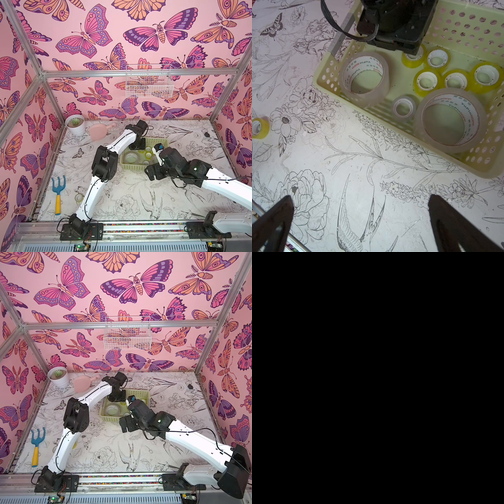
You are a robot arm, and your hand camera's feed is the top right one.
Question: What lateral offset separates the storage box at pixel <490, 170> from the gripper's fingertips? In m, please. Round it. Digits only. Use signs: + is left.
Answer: -0.15

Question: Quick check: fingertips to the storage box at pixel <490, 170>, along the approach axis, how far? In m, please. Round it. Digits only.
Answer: 0.06

